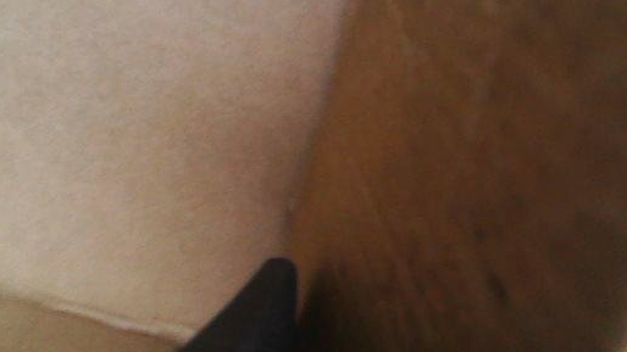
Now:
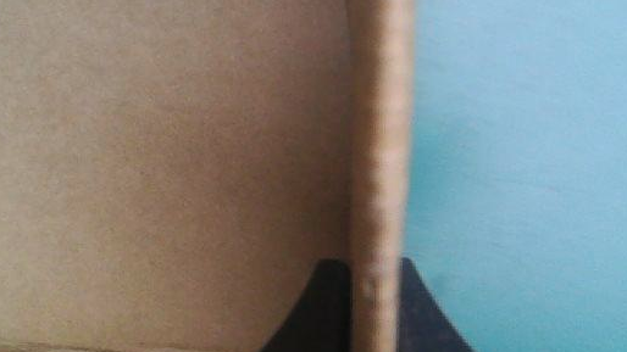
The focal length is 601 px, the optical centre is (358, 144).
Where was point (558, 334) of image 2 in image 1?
out of view
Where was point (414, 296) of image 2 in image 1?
on the gripper
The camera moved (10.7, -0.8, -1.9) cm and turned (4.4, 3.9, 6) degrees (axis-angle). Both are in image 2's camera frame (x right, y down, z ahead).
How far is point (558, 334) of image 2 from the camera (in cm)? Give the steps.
Same point in image 1: out of view, so can't triangulate
Depth ~ 20.5 cm
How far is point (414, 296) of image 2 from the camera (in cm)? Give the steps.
Same point in image 1: it moves with the camera, so can't triangulate
Depth ~ 10.2 cm
